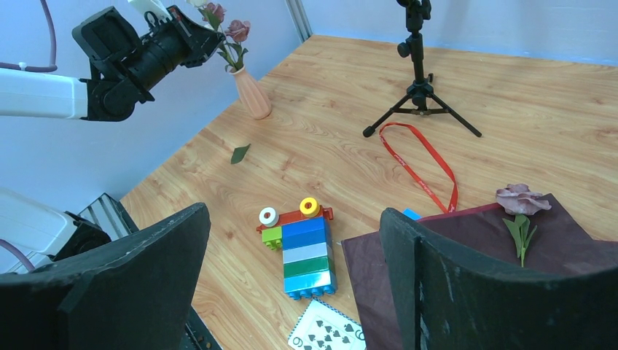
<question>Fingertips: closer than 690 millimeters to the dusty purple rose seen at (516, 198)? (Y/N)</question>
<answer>Y</answer>
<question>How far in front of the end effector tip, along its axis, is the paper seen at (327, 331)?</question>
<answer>~15 millimeters</answer>
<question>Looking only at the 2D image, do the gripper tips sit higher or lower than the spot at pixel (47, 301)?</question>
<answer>higher</answer>
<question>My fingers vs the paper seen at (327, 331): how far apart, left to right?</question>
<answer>right 33 millimeters</answer>
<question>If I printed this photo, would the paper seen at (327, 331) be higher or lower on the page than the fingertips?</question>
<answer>lower</answer>
